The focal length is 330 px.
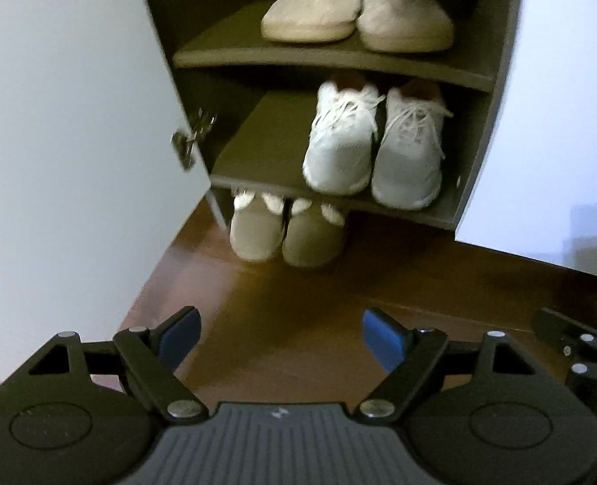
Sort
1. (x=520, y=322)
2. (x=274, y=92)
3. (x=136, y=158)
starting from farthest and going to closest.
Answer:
1. (x=274, y=92)
2. (x=520, y=322)
3. (x=136, y=158)

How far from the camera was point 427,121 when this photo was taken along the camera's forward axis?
0.369 meters

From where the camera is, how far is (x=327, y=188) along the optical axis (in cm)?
42.3

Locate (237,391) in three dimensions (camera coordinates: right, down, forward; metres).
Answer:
(-0.085, 0.215, 0.433)

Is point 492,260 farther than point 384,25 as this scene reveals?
Yes

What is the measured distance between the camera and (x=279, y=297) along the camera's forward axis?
0.520m

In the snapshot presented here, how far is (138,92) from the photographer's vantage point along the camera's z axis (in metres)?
0.319

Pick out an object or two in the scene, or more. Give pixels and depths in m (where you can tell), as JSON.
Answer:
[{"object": "open cabinet", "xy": [497, 38]}, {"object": "brown wooden floor", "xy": [282, 292], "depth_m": 0.526}]

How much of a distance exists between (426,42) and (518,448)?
12.33 inches

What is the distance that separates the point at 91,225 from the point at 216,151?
0.855 ft

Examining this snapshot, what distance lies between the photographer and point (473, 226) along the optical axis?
378 mm

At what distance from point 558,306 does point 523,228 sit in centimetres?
25.7

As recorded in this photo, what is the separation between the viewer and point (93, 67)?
247mm

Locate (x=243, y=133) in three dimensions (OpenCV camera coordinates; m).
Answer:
(-0.096, -0.192, 0.552)

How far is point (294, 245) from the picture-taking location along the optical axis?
513mm

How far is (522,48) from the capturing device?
0.624 ft

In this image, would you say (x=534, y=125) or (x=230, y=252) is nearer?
(x=534, y=125)

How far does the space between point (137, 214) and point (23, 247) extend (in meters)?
0.169
